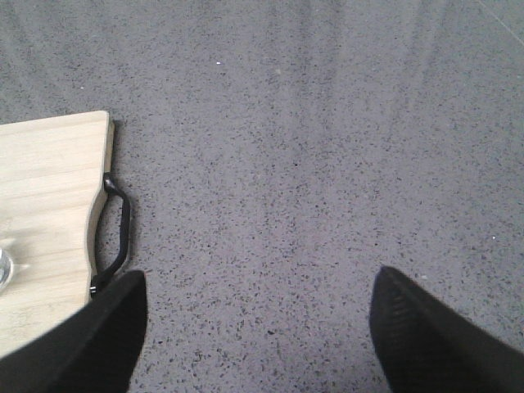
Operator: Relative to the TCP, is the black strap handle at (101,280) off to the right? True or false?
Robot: False
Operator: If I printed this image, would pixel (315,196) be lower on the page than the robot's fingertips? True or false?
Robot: False
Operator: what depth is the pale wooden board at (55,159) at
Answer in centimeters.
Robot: 35 centimeters
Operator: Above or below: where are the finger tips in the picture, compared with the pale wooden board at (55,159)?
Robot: Below
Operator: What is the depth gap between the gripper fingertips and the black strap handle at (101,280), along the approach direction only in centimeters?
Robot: 14 centimeters
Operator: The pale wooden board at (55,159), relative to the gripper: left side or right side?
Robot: Left
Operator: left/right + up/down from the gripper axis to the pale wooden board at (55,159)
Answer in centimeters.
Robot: 18 centimeters to the left, 3 centimeters down
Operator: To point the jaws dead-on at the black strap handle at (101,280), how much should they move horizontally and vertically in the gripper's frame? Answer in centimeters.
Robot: 11 centimeters to the left, 9 centimeters down
